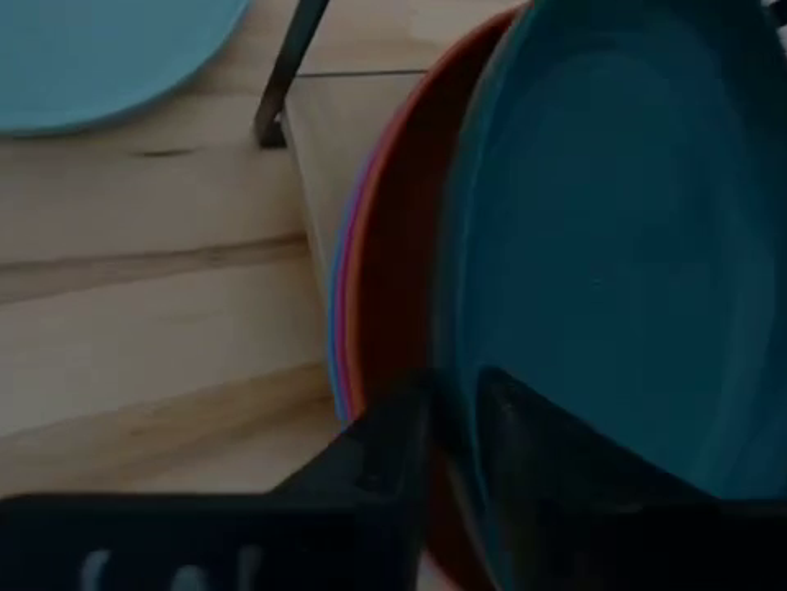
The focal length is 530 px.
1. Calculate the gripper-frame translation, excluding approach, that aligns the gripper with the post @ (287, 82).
Aiming the tool tip at the post @ (287, 82) without moving forward requires 5 cm left and 6 cm up.
